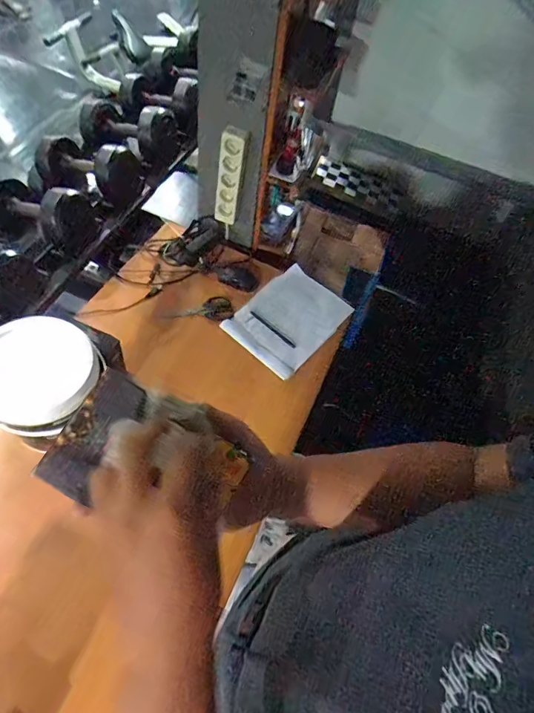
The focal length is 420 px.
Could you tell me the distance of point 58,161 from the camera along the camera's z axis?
4.053 ft

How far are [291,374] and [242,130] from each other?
0.635m

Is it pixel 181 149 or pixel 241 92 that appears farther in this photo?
pixel 181 149

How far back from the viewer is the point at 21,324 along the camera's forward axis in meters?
0.732

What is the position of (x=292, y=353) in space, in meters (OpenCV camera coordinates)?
(0.066, -0.009, 1.080)

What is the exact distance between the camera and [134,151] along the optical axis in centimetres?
143.5

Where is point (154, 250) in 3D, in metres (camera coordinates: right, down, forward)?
(-0.326, -0.307, 1.214)

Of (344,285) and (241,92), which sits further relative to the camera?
(344,285)

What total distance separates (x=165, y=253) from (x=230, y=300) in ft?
0.746

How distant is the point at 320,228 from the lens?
187.5 cm

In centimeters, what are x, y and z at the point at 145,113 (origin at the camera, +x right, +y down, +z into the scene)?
(-39.6, -79.3, 136.6)

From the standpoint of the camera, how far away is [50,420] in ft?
2.287

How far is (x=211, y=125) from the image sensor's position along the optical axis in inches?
40.25

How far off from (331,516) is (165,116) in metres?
1.382

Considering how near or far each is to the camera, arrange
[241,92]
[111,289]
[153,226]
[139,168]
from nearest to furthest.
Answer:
1. [241,92]
2. [111,289]
3. [139,168]
4. [153,226]

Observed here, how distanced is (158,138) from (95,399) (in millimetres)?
1348

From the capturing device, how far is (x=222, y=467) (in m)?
0.343

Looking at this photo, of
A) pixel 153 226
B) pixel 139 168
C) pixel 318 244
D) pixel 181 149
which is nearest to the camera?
pixel 139 168

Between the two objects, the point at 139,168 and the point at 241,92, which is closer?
the point at 241,92

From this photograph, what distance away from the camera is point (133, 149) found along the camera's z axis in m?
1.433

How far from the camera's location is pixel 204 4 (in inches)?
34.27

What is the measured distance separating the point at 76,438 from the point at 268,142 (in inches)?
39.40

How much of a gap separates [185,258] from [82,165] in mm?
426
